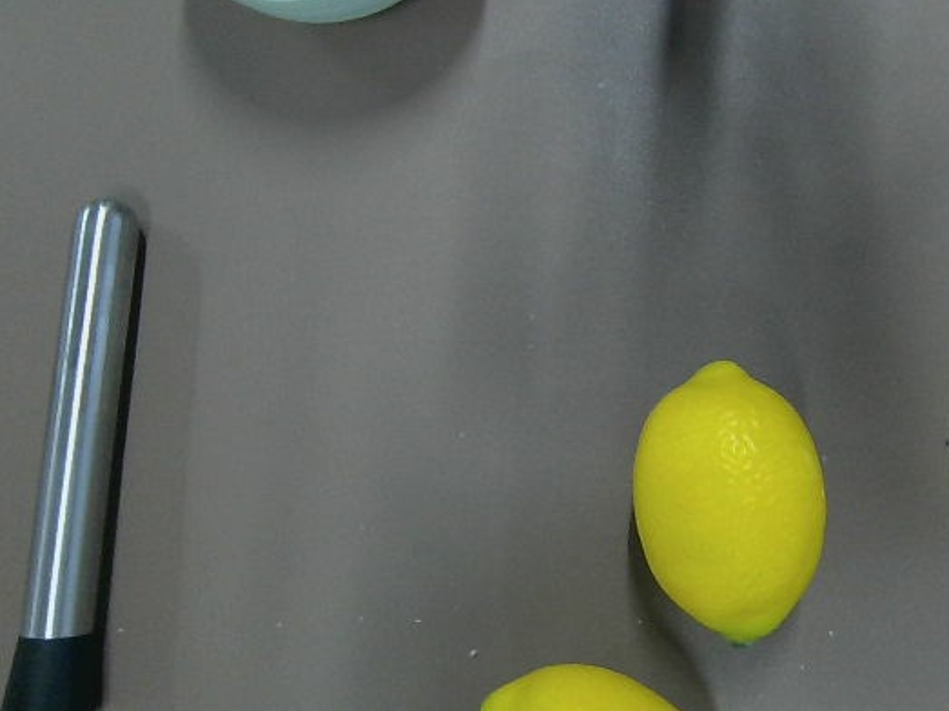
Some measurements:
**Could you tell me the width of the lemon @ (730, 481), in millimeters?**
71

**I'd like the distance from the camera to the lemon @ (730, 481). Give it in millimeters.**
263

